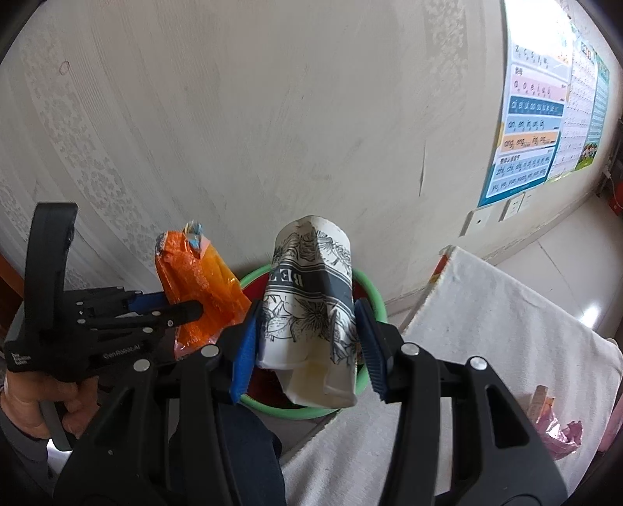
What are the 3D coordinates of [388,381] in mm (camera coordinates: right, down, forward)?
(25, 44, 66)

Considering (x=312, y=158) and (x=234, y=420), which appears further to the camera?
(x=312, y=158)

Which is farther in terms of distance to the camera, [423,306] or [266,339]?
[423,306]

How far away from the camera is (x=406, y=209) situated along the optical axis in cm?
41.8

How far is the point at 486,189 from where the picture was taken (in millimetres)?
431

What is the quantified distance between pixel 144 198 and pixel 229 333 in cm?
29.1

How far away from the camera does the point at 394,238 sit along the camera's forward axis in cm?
46.8

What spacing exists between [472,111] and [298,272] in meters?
0.398

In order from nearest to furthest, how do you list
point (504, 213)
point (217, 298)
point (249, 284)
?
point (217, 298)
point (249, 284)
point (504, 213)

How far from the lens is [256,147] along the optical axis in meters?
0.273

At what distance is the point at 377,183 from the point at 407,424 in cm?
35.4

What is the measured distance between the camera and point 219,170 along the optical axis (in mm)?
282

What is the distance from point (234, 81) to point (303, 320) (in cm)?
24.8

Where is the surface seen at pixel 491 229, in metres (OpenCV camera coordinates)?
(0.543, -0.043, 0.565)

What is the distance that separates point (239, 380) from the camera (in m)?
0.072

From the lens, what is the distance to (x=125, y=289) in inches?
15.35

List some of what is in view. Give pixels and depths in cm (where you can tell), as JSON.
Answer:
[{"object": "orange wrapper", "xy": [194, 287], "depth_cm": 17.8}, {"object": "poster", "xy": [533, 128]}, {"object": "pink wrapper", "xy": [553, 425]}, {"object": "crushed paper cup", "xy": [312, 303], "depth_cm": 10.3}]

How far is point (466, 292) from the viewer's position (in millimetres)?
301
